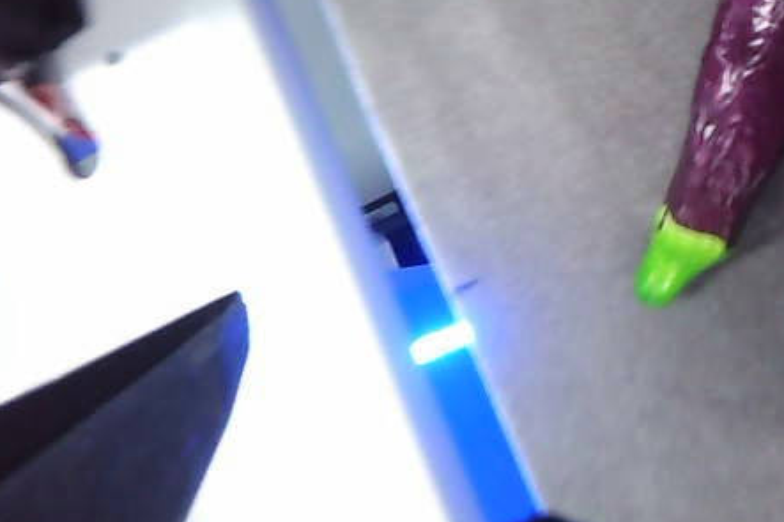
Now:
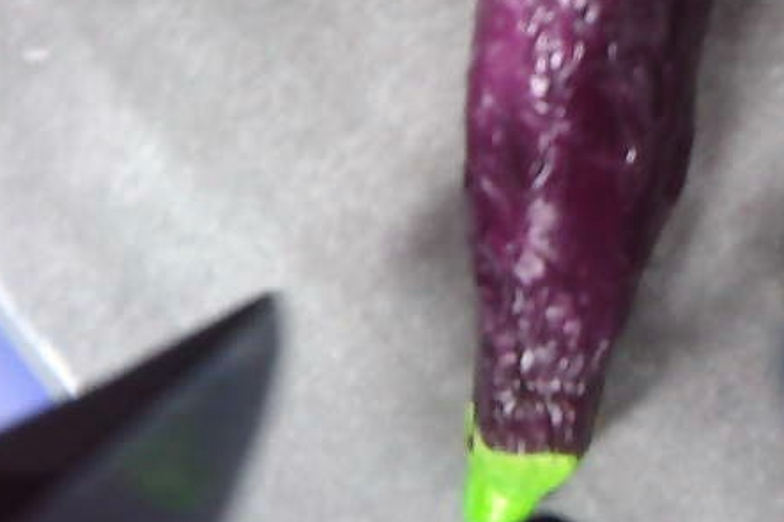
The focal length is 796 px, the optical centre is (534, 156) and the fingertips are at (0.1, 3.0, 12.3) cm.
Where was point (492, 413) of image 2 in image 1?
[681, 203]
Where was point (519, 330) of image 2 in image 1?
[713, 149]
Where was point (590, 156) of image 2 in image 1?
out of view
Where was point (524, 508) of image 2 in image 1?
[680, 280]
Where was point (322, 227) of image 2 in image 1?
[584, 89]
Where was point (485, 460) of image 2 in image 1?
[667, 236]
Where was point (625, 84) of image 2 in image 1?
out of view
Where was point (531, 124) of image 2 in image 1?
[758, 25]
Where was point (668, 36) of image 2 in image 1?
out of view
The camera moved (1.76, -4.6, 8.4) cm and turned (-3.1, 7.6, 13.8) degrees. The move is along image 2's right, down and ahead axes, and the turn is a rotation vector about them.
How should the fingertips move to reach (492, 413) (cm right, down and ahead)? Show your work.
In image 1: (681, 203)
Lens distortion: small
With the camera's turn undone = (681, 203) rotated by (3.1, -7.6, -13.8) degrees = (576, 137)
Parallax in y = 137 - 413 = -276 px
Pixels from centre = 137 - 156 = -19 px
Depth = (focal length × move down - pixels from centre × move ahead) / parallax = (796 × (-4.6) - (-19) × 8.4) / (-276) = (-3661.6 - (-159.6)) / (-276) = -3502 / (-276) = 12.7 cm
Right of the camera = (x - centre x) × depth / focal length = (492 - 534) × 12.7 / 796 = -0.7 cm
Down from the camera = (y - centre y) × depth / focal length = (413 - 156) × 12.7 / 796 = 4.1 cm
From the fingertips = (right, down, depth) - fingertips = (-0.7, 4.1, 12.7) - (0.1, 3.0, 12.3) = (-0.8, 1.1, 0.4) cm
Between the fingers? maybe
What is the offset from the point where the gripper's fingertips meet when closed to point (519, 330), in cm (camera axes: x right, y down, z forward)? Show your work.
In image 1: (713, 149)
Lens distortion: small
With the camera's turn undone = (713, 149) rotated by (3.1, -7.6, -13.8) degrees = (594, 77)
Parallax in y = 77 - 330 = -253 px
Pixels from centre = 77 - 156 = -79 px
Depth = (focal length × move down - pixels from centre × move ahead) / parallax = (796 × (-4.6) - (-79) × 8.4) / (-253) = (-3661.6 - (-663.6)) / (-253) = -2998 / (-253) = 11.8 cm
Right of the camera = (x - centre x) × depth / focal length = (519 - 534) × 11.8 / 796 = -0.2 cm
Down from the camera = (y - centre y) × depth / focal length = (330 - 156) × 11.8 / 796 = 2.6 cm
From the fingertips = (right, down, depth) - fingertips = (-0.2, 2.6, 11.8) - (0.1, 3.0, 12.3) = (-0.3, -0.4, -0.5) cm
Between the fingers? yes
